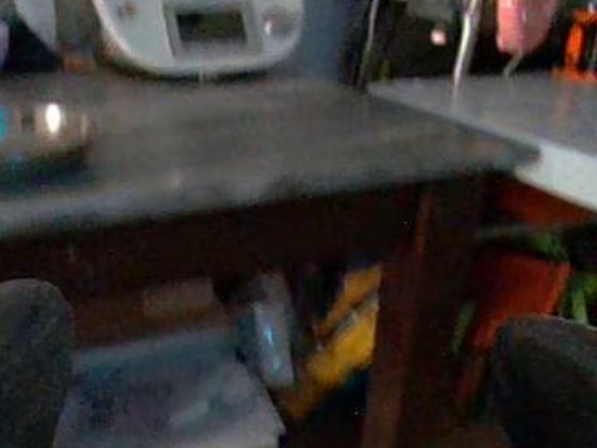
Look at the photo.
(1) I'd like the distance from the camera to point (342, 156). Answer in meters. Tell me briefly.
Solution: Measured from the camera, point (342, 156) is 0.558 meters away.
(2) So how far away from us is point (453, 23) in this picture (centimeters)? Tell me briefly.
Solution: From where the picture was taken, point (453, 23) is about 97.4 centimeters away.
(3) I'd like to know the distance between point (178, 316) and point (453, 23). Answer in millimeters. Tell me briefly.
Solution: Point (453, 23) lies at a distance from point (178, 316) of about 620 millimeters.
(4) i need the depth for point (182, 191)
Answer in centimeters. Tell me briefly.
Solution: The depth of point (182, 191) is 47.6 centimeters.
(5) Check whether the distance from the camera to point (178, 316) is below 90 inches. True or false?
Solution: True.
